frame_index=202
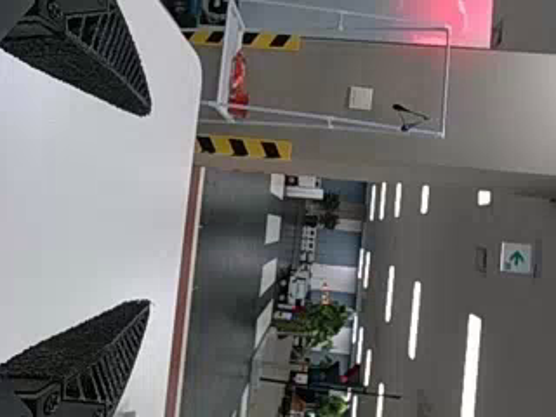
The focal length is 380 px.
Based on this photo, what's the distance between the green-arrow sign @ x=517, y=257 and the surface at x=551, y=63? 1.48 meters.
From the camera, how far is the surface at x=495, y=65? 2.00 meters.
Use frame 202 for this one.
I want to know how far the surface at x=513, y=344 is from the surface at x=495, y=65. 2.33 meters.
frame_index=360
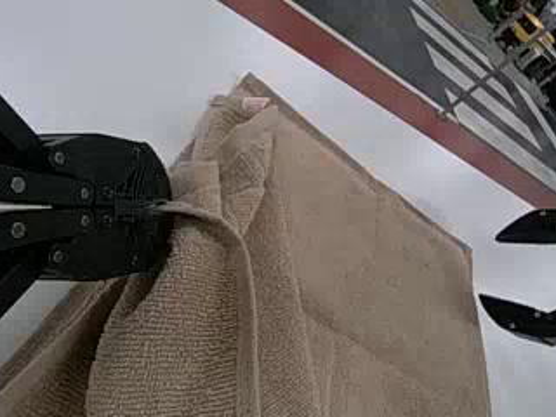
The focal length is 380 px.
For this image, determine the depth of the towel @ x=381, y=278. 0.33 meters.
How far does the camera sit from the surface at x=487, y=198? 0.58 meters.
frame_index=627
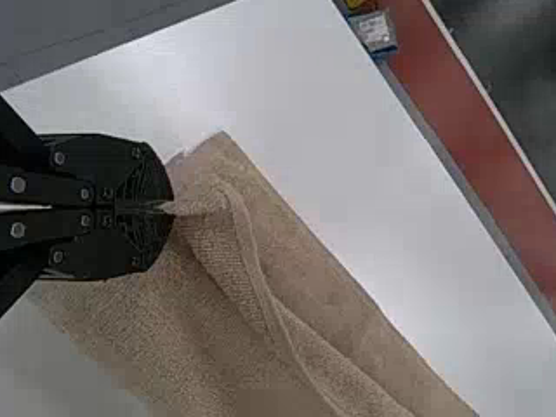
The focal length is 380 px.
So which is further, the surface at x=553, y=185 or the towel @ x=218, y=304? The surface at x=553, y=185.
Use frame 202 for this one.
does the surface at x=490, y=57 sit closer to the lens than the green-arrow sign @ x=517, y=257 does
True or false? True.
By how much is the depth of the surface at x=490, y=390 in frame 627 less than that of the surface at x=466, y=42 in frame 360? 5.34 meters.
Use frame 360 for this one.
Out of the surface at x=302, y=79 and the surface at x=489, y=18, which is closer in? The surface at x=302, y=79.
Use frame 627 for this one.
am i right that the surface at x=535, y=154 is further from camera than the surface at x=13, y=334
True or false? True.
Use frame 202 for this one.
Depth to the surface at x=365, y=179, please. 2.79 meters.
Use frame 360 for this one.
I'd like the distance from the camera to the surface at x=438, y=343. 0.33 meters.
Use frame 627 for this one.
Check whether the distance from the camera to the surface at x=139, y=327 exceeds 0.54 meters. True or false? False.
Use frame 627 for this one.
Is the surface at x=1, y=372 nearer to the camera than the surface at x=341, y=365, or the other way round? The surface at x=1, y=372.
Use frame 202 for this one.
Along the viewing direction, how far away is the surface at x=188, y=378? 3.23 meters.
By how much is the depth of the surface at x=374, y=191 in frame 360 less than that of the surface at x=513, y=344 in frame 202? 2.64 meters.
